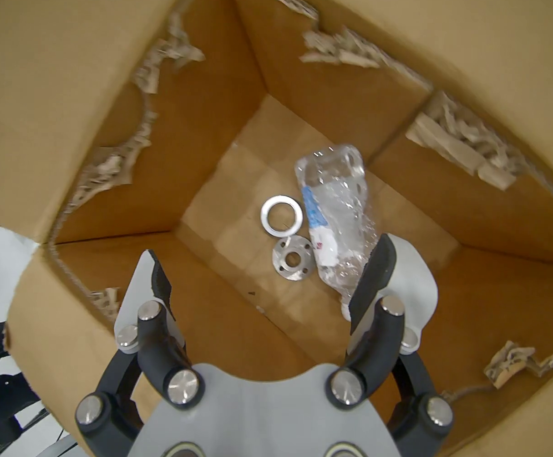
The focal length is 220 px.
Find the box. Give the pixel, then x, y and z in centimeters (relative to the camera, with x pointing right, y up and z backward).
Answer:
[104, 54], at (-10.3, 10.3, -11.8)

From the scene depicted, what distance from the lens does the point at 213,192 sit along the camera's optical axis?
0.969ft

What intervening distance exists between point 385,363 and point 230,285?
0.25 metres

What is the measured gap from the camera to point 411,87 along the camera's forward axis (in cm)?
11.5

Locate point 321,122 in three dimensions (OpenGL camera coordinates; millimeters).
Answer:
(47, 114, -241)

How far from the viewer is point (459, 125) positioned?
0.11 meters

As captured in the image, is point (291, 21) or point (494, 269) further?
point (494, 269)

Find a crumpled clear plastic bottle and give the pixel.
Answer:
[333,218]

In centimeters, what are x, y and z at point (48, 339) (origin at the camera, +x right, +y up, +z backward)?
(-17.7, -8.7, -15.5)

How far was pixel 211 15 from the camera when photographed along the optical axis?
0.459 ft

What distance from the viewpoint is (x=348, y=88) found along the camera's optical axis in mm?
155

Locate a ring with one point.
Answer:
[281,216]

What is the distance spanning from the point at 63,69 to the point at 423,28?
0.20m

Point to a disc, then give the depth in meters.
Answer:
(292, 259), 0.280 meters

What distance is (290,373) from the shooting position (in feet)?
0.76

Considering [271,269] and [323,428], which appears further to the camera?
[271,269]

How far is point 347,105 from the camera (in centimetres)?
17.8

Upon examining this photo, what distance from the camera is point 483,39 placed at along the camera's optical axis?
0.09 meters

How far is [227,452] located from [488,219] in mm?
223

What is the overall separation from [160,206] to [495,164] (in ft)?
0.93

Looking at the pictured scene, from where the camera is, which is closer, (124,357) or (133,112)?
(124,357)
